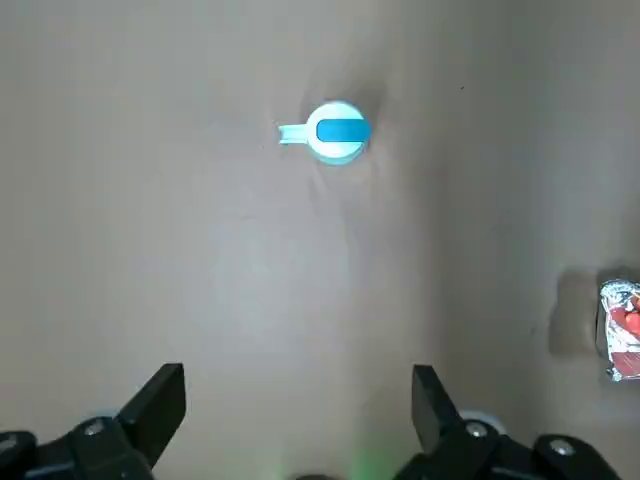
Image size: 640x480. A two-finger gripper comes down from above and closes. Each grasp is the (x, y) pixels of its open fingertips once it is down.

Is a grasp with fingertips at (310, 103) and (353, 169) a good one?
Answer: Yes

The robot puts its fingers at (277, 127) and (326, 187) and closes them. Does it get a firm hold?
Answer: No

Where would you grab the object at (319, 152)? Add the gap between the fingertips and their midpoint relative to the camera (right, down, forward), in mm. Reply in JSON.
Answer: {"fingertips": [[298, 136], [378, 128]], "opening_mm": 85, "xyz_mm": [17, -121, 414]}

